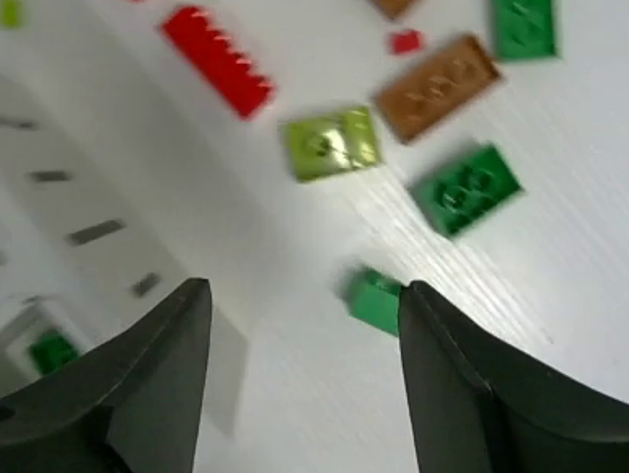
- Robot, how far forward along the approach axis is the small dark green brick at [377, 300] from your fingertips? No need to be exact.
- About 93 millimetres along the axis.
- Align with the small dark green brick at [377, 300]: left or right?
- Pretty sure it's right.
